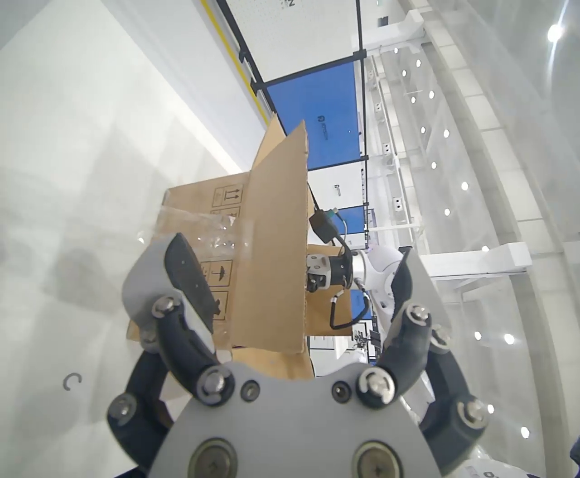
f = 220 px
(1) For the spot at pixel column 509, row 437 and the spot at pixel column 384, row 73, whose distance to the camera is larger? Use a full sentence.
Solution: Of the spot at pixel column 509, row 437 and the spot at pixel column 384, row 73, the one farther from the camera is the spot at pixel column 384, row 73.
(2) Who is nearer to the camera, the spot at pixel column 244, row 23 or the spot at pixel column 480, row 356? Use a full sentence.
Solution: From the camera's viewpoint, the closer of the spot at pixel column 244, row 23 and the spot at pixel column 480, row 356 is the spot at pixel column 244, row 23.
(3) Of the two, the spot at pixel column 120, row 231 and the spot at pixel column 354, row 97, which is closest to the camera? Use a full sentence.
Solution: Of the spot at pixel column 354, row 97 and the spot at pixel column 120, row 231, the one nearer the lens is the spot at pixel column 120, row 231.
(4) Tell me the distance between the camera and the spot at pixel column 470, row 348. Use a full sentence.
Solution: The spot at pixel column 470, row 348 sits 506 centimeters from the camera.
